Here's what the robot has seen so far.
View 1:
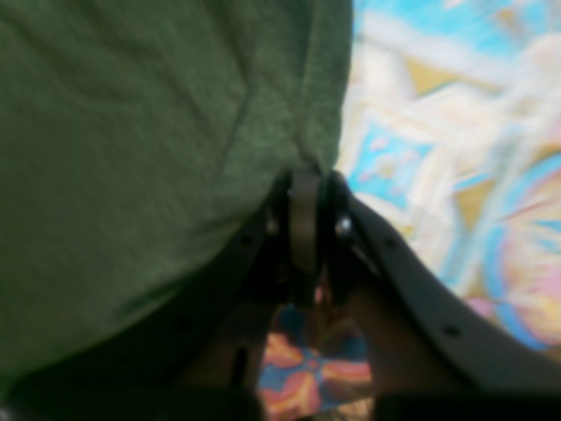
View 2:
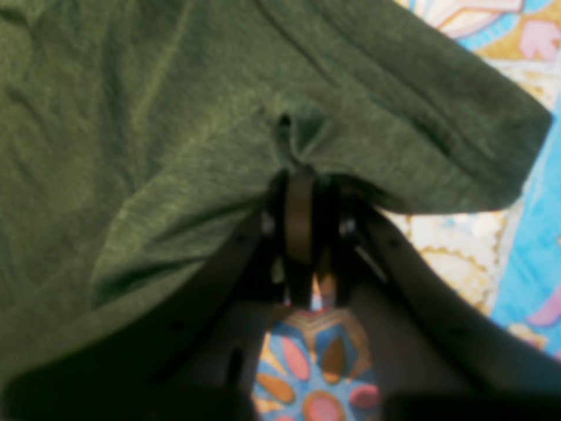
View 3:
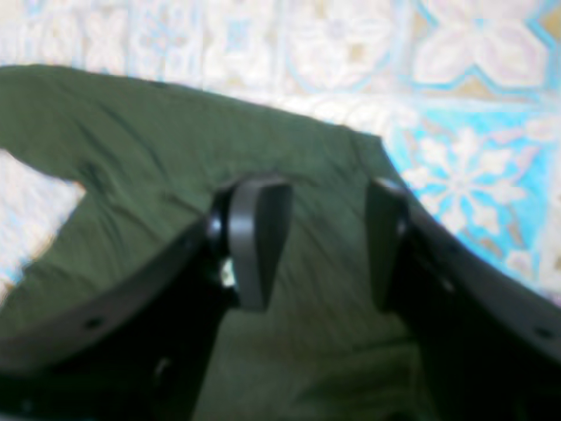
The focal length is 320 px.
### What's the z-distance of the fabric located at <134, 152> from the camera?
0.28 m

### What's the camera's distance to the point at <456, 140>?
0.17 m

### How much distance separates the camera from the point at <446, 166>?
0.17 m

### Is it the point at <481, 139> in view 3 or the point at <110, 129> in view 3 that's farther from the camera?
The point at <110, 129> in view 3

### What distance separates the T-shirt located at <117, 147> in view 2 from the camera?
0.15 m

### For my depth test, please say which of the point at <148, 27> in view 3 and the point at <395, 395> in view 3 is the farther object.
The point at <148, 27> in view 3

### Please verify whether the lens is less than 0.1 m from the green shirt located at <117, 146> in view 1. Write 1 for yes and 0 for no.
0

